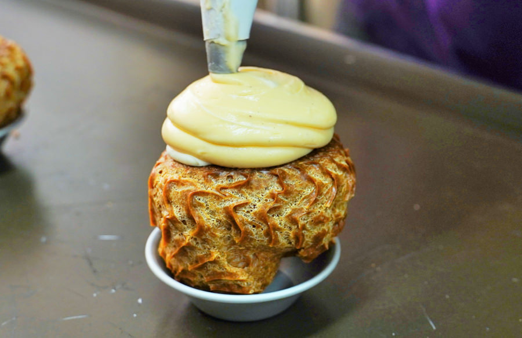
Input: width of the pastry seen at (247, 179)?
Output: Something like 70 mm.
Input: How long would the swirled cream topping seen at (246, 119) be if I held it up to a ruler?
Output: Best guess, 61 mm.
